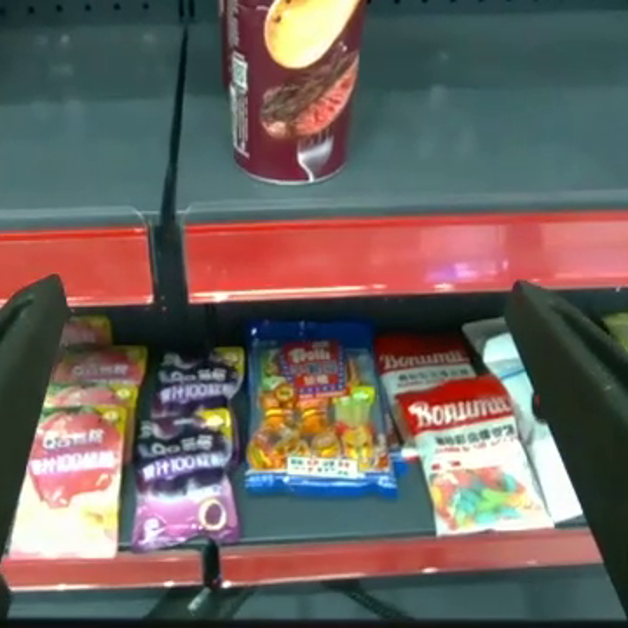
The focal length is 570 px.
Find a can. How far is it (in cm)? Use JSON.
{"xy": [292, 40], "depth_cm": 25.4}
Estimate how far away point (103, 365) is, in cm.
69.9
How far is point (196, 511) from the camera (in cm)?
57.8
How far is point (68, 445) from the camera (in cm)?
60.9
